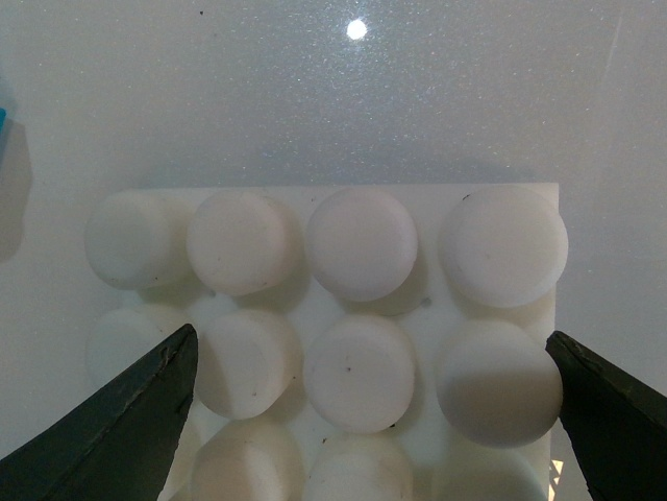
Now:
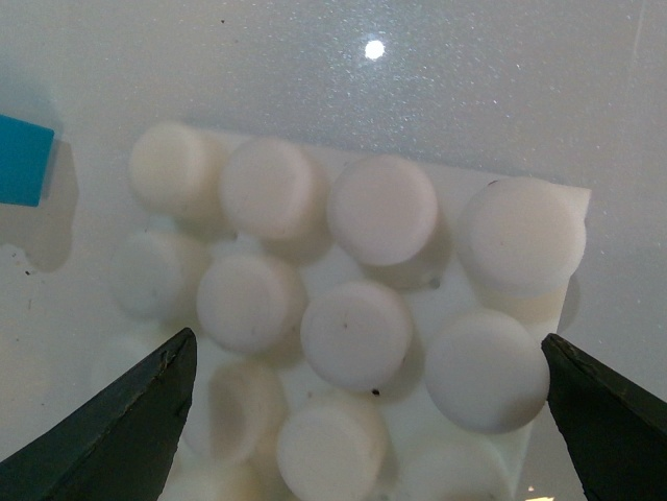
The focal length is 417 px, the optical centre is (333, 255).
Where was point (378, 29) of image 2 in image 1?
out of view
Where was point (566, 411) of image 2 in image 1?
on the gripper
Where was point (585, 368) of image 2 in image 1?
on the gripper
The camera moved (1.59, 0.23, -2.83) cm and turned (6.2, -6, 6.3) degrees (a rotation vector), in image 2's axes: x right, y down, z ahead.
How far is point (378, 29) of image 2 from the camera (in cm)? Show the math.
In image 1: out of view, so can't triangulate
Depth by eye: about 12.5 cm
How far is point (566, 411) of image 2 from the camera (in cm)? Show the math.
In image 1: it moves with the camera, so can't triangulate
Depth by eye: about 9.0 cm
